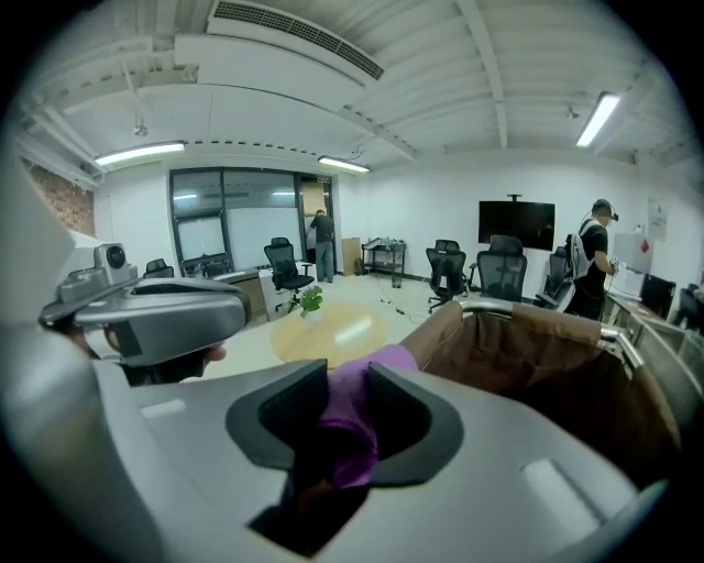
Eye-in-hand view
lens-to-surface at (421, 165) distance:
264 centimetres
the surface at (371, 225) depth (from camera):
369 centimetres
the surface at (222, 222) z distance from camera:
244 centimetres
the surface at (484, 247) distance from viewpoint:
226 centimetres
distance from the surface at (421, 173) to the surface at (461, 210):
105 centimetres
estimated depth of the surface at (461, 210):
240 centimetres
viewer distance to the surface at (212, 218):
234 centimetres
